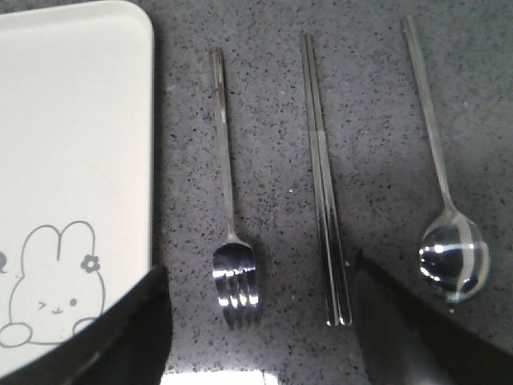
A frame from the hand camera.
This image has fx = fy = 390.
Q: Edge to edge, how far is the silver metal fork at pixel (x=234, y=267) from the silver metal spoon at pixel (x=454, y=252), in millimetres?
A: 92 millimeters.
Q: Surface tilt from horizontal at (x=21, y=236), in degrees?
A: 0°.
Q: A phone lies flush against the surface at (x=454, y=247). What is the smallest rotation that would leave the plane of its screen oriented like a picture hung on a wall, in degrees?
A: 88°.
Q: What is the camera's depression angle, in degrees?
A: 74°.
